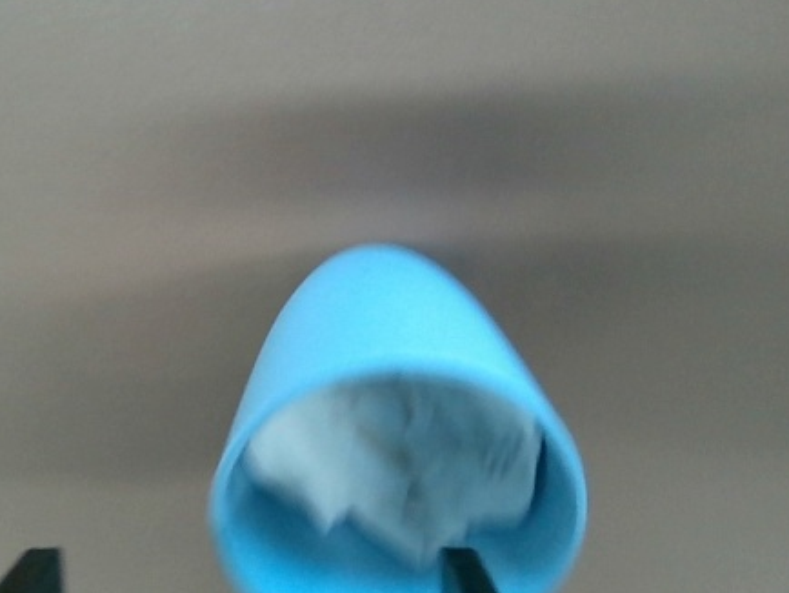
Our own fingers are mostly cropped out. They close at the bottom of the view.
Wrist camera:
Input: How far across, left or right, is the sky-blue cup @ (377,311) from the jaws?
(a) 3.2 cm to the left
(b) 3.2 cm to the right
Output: (b) 3.2 cm to the right
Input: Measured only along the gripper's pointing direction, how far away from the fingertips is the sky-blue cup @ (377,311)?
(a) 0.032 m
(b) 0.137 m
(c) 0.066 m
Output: (a) 0.032 m
